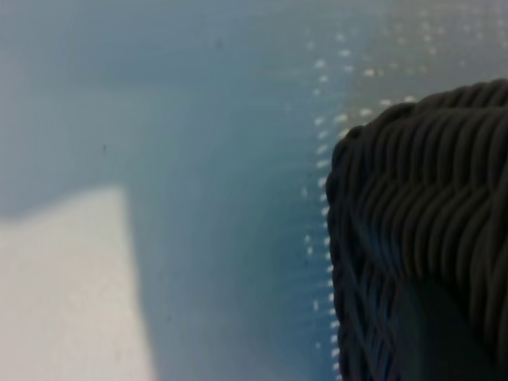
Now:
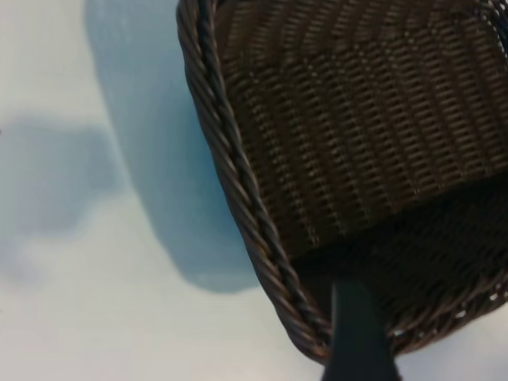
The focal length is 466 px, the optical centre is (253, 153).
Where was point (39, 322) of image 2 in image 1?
out of view
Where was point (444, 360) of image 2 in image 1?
out of view
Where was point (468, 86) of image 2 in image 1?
out of view
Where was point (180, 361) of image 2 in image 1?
out of view
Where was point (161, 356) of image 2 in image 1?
out of view
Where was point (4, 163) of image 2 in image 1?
out of view
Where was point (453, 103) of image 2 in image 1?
out of view
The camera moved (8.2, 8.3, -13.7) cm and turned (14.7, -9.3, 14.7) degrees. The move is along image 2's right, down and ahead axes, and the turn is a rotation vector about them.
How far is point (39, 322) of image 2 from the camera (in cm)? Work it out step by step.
Same point in image 1: out of view, so can't triangulate
Depth: about 25.2 cm
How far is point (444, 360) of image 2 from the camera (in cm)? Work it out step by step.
Same point in image 1: out of view, so can't triangulate
Depth: about 33.9 cm
